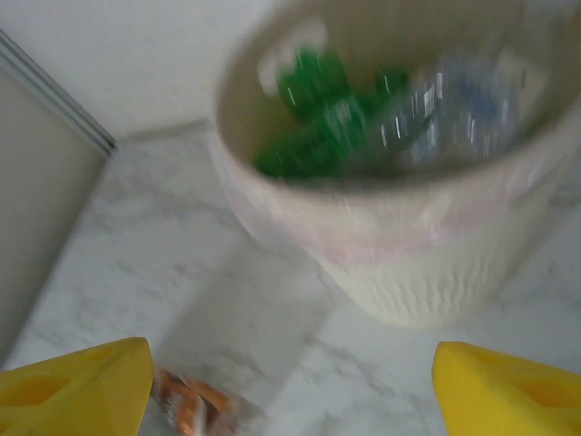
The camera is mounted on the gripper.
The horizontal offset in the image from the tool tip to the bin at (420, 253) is 0.083 metres right.
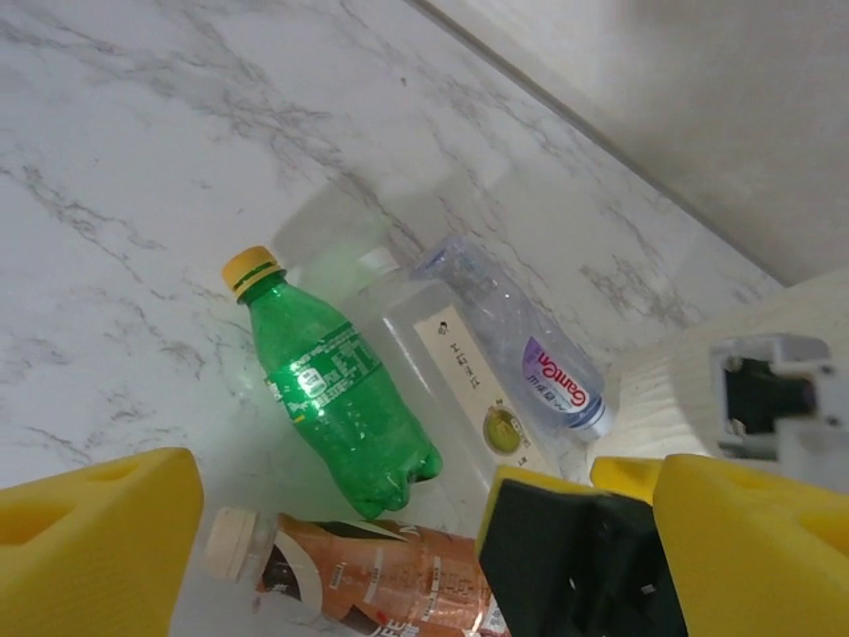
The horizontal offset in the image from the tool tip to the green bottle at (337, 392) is 0.047 metres left.
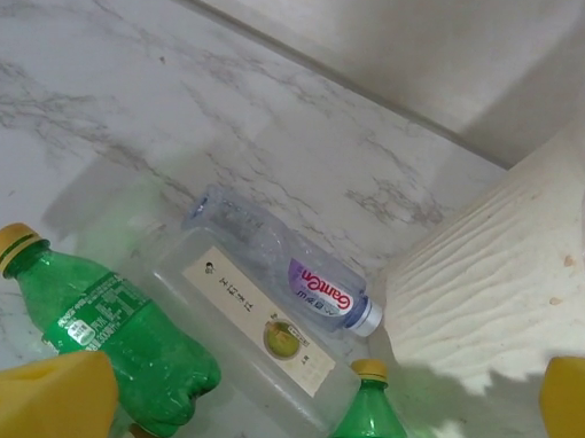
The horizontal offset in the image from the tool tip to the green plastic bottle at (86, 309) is 0.139 metres left.
